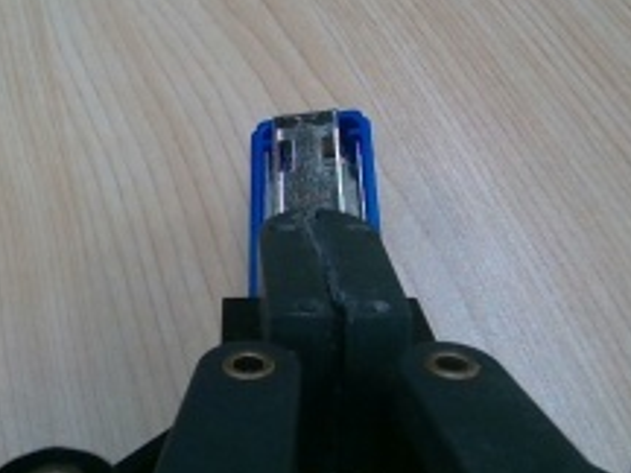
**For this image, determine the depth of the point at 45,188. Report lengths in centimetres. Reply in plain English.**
The distance between the lens and the point at 45,188 is 17.9 centimetres.

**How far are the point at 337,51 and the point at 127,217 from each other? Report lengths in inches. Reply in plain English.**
The actual distance between the point at 337,51 and the point at 127,217 is close to 3.1 inches.

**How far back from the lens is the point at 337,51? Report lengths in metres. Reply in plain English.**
In this image, the depth of the point at 337,51 is roughly 0.191 metres.

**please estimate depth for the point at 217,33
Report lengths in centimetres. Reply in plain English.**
The distance between the lens and the point at 217,33 is 20.2 centimetres.

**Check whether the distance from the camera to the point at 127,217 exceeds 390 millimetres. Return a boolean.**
False

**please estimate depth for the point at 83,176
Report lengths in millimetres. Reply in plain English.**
Along the camera's viewing axis, the point at 83,176 is 180 millimetres out.

